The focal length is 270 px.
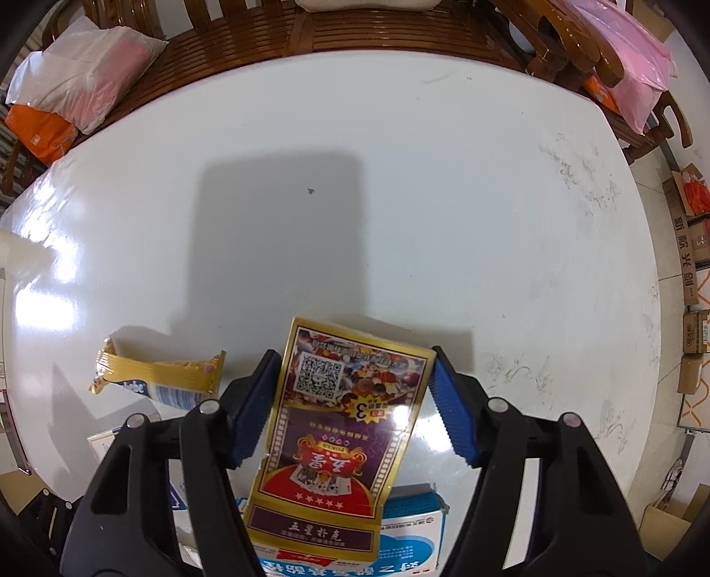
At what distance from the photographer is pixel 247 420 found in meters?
0.07

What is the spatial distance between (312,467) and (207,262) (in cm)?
11.5

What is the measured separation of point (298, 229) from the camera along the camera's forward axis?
0.439ft

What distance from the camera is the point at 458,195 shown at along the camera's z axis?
135mm

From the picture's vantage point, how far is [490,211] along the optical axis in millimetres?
134

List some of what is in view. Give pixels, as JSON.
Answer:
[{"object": "pink bag", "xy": [645, 73]}]

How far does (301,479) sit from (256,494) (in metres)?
0.02

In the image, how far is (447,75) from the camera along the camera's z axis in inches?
5.90

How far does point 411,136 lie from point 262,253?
4.22 inches

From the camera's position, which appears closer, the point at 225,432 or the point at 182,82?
the point at 225,432

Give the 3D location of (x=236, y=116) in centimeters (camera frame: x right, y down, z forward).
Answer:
(-8.1, -11.5, 14.6)

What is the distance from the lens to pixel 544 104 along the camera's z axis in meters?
0.15

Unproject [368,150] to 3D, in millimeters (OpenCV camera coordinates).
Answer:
(7, -76, 140)

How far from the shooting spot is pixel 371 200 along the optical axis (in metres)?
0.14

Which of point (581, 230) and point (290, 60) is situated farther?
point (290, 60)

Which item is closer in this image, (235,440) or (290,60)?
(235,440)

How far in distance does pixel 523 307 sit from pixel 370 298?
83mm

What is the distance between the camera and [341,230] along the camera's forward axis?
133mm
